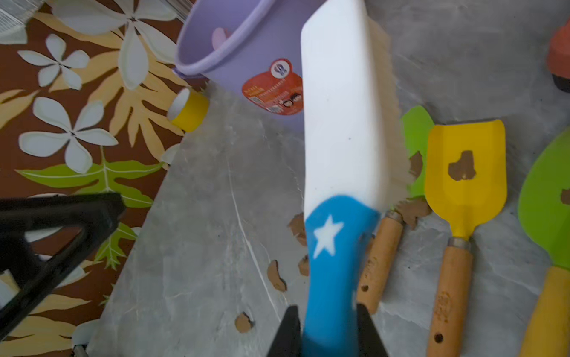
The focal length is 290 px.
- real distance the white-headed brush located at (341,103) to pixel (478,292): 206 millimeters
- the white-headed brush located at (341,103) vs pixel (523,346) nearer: The white-headed brush located at (341,103)
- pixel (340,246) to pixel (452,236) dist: 213 millimeters
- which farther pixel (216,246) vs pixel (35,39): Pixel (35,39)
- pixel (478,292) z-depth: 217 millimeters
